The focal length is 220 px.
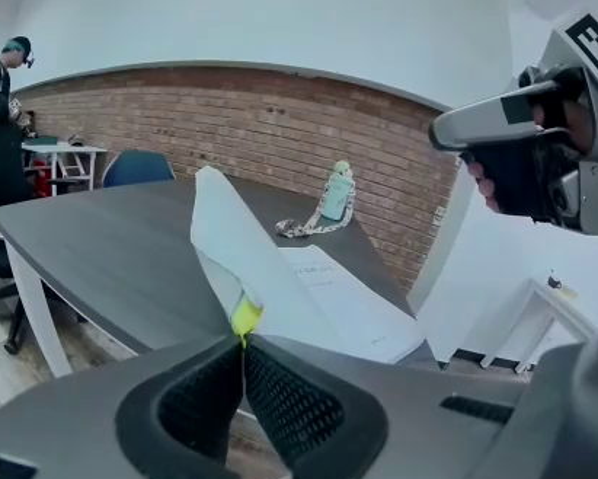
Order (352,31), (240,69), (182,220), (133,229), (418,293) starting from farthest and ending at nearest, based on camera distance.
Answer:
(418,293), (240,69), (352,31), (182,220), (133,229)

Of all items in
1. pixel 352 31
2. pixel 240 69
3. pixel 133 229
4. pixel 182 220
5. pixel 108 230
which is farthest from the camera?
pixel 240 69

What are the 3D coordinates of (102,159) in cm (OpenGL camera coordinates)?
(-183.0, 77.2, -150.1)

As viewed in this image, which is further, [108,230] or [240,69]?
[240,69]

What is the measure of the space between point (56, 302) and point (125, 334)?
53.09 inches

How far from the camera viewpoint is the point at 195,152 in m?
1.423

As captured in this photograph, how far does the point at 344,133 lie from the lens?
1.318m

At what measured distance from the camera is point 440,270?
4.370ft

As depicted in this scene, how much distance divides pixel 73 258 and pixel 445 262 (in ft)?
5.342

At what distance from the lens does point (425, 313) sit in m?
1.414

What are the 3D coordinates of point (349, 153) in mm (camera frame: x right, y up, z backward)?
(331, 526, -1354)

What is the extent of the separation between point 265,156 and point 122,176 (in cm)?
94.5

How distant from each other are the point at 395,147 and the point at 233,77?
114.6 cm

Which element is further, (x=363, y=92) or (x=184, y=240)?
(x=363, y=92)

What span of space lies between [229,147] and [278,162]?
365mm

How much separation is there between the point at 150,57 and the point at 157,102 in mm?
359

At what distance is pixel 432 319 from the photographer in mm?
1421

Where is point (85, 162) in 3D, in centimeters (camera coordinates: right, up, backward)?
(-191.1, 71.2, -135.4)

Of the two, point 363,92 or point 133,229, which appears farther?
point 363,92

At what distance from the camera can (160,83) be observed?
1.269 meters

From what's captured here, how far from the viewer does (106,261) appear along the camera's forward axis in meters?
0.238

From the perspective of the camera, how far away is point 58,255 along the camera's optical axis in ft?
0.645

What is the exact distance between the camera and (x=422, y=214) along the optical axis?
1.424m
